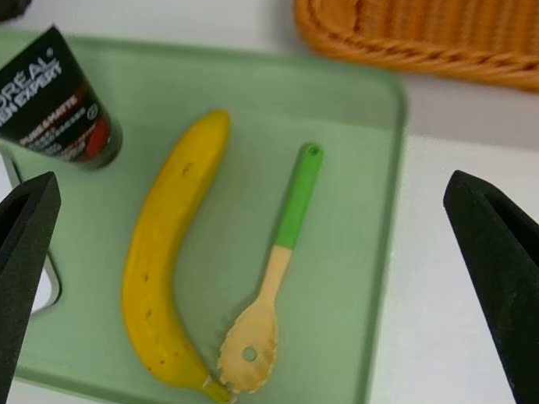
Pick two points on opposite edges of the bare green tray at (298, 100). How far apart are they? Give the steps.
Real size: about 27.2 cm
Edges: (105, 400), (193, 47)
Apparent size = sqrt((193 - 105)^2 + (400 - 47)^2) = 364 px
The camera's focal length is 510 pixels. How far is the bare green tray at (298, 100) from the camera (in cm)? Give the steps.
Depth = focal length * real size / apparent size = 510 * 27.2 / 364 = 38.1 cm
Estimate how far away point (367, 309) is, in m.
0.34
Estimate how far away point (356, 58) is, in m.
0.29
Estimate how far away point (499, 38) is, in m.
0.35
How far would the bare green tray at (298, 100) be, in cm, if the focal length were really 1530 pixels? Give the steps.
Depth = focal length * real size / apparent size = 1530 * 27.2 / 364 = 114.3 cm
